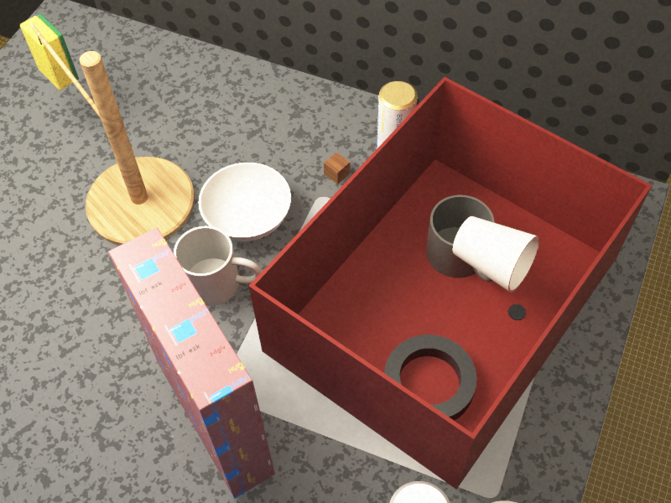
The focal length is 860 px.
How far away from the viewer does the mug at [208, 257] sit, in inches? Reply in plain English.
I'd say 46.8 inches.
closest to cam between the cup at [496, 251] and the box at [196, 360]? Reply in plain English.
Looks like the box.
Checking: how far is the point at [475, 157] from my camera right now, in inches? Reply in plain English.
Maybe 47.7 inches.
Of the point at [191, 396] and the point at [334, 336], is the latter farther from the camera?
Yes.
